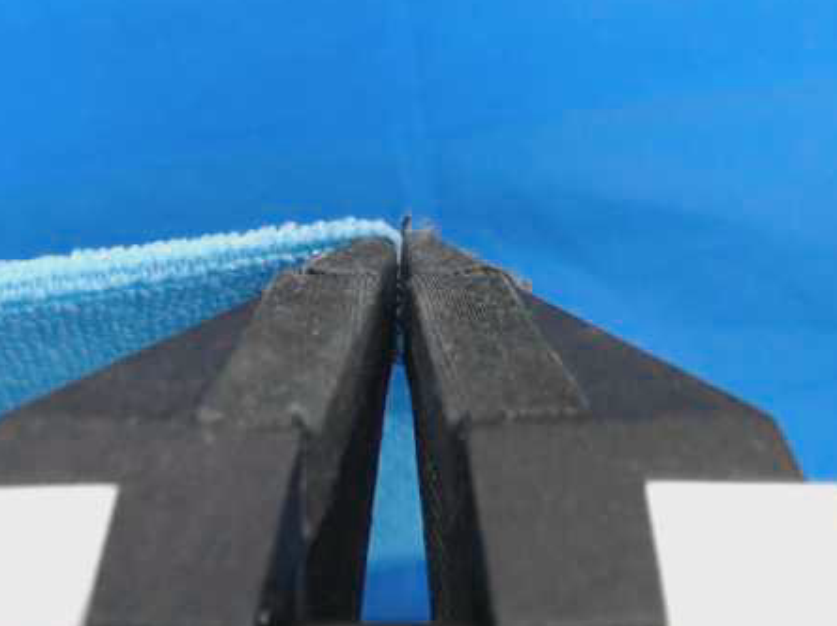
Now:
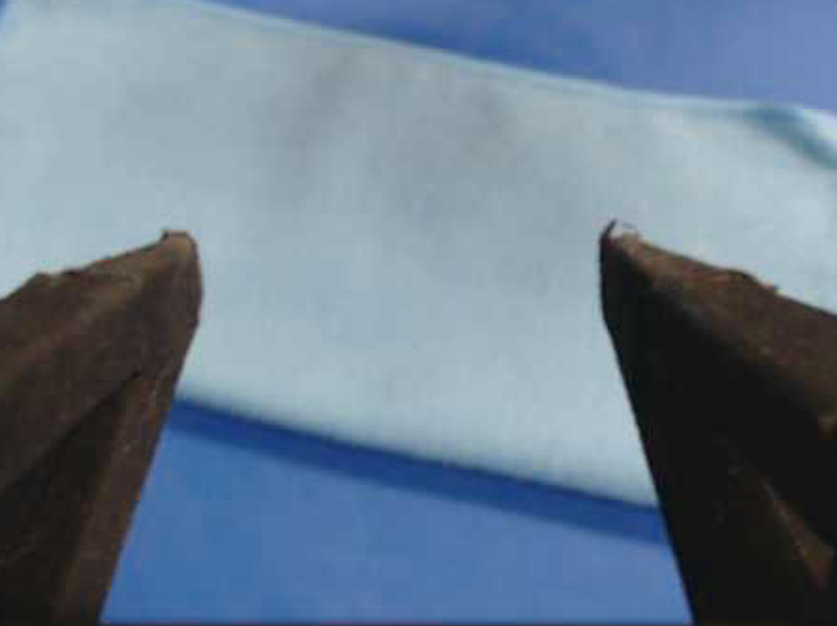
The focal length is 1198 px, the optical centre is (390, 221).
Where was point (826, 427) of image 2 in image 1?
on the gripper
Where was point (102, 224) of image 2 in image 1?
out of view
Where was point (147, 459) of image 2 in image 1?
on the gripper
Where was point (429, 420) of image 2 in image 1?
out of view
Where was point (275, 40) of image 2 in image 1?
out of view
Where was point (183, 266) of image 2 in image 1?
on the gripper
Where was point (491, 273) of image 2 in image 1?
out of view
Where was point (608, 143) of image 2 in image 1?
out of view
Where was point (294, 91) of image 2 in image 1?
out of view
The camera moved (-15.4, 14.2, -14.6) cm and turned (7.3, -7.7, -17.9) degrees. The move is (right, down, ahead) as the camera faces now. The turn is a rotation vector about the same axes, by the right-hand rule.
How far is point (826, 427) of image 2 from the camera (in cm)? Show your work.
In image 1: it moves with the camera, so can't triangulate
Estimated depth ≈ 9.5 cm
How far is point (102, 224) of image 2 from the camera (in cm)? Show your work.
In image 1: out of view, so can't triangulate
Estimated depth ≈ 36.5 cm
